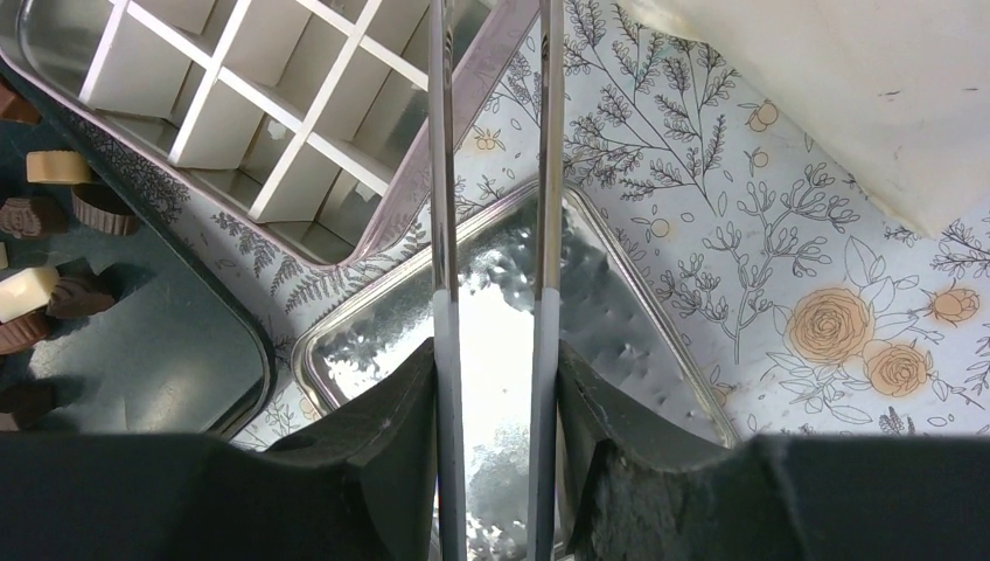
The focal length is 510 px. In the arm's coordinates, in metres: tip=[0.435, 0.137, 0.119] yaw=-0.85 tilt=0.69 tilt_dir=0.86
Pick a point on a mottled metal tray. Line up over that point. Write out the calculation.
Mottled metal tray: at (616, 327)
Going straight down, the gripper lands at: (524, 280)
Gap right in the image ≈ 0.048 m
Gap up in the image ≈ -0.025 m
Image right, in the arm's axes = (cos(yaw), sin(yaw)) = (cos(-0.85), sin(-0.85)) = (0.660, -0.751)
Image up, in the arm's axes = (-sin(yaw), cos(yaw)) = (0.751, 0.660)
Move = gap right * image right + gap up * image up = 0.048 * (0.660, -0.751) + (-0.025) * (0.751, 0.660) = (0.013, -0.053) m
New position = tip + move = (0.435, 0.137) + (0.013, -0.053) = (0.448, 0.084) m
Distance to move = sqrt(0.013^2 + (-0.053)^2) = 0.055 m
Lined up to begin with (within 0.02 m)? 0.055 >= 0.02, so no
